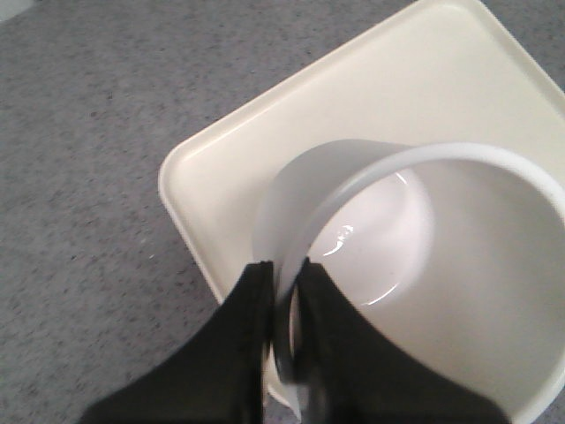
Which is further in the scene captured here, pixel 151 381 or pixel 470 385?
pixel 470 385

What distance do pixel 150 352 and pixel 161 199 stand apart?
11.5 cm

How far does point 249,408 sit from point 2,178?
37.4 cm

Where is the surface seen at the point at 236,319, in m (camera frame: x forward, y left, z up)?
(0.087, 0.009, -0.025)

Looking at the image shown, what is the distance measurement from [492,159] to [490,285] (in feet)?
0.21

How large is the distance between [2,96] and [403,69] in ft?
1.14

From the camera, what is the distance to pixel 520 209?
146mm

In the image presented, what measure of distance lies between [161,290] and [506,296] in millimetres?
247

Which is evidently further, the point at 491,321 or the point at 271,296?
the point at 491,321

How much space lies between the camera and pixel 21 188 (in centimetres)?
35.8

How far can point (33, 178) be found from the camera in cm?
36.0

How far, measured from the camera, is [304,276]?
0.11m

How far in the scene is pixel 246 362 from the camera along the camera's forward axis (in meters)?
0.07

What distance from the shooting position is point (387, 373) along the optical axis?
6.8cm

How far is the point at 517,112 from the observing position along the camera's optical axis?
34.7cm

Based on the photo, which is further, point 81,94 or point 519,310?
point 81,94

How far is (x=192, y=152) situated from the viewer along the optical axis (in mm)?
353

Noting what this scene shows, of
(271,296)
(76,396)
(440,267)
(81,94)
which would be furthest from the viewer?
(81,94)

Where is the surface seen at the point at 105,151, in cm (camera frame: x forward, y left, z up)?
(36.3, 14.8, 3.4)

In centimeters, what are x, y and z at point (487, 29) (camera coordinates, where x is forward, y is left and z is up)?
(36.6, -17.2, 13.7)

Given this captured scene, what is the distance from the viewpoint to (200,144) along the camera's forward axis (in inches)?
13.92

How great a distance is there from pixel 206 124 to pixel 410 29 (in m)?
0.19

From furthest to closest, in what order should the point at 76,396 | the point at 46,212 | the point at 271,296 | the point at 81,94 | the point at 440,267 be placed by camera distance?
the point at 81,94
the point at 46,212
the point at 76,396
the point at 440,267
the point at 271,296
